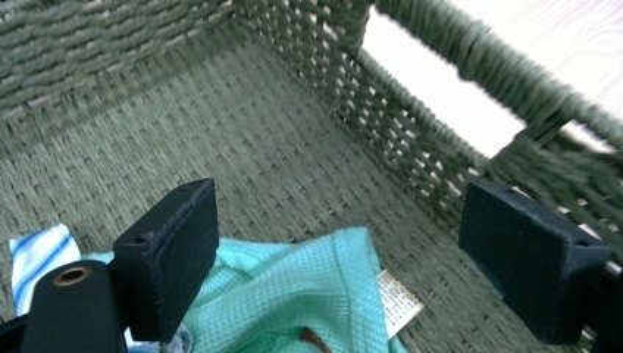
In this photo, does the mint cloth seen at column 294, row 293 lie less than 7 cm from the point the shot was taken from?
no
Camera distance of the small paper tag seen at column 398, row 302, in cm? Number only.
17.1
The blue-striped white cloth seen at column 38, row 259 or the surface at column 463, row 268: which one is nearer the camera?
blue-striped white cloth seen at column 38, row 259
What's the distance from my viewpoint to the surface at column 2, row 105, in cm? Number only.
21.6
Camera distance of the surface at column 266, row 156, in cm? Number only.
21.2
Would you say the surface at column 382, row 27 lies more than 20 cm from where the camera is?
yes
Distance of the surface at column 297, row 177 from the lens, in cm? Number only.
20.5
